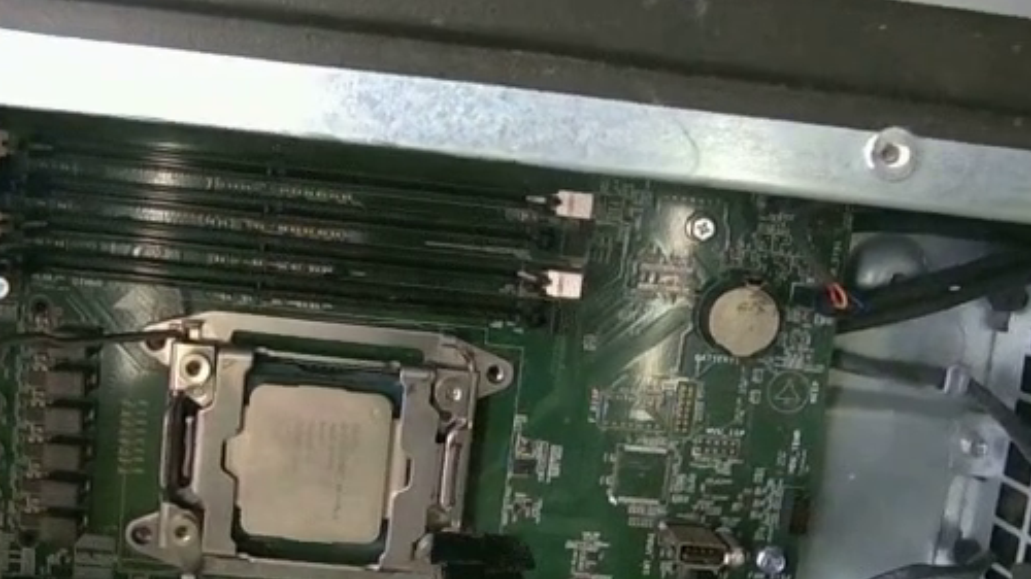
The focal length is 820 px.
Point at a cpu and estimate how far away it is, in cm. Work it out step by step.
Position in the image: (312, 462)
Endpoints: (226, 454), (388, 471)
Apparent size = √((388 − 226)² + (471 − 454)²) = 163 px
Real size ≈ 4.5 cm
Depth = focal length × real size / apparent size = 820 × 4.5 / 163 = 22.6 cm
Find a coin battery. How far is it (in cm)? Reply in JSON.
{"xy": [735, 314], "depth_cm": 22.7}
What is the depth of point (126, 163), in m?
0.220
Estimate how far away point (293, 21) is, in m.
0.073
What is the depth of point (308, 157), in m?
0.222
